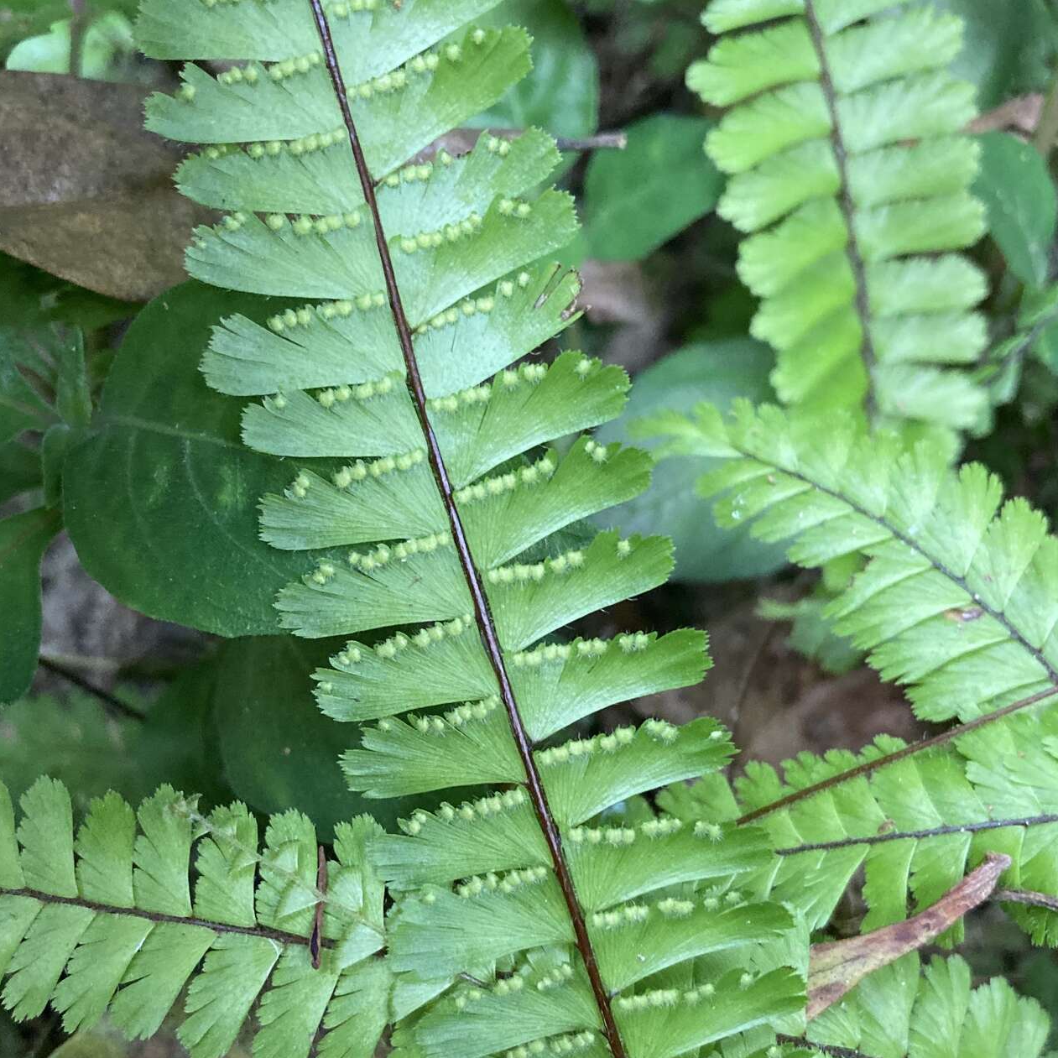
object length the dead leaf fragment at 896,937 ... 0.025 meters.
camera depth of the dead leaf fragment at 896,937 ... 0.146 meters.
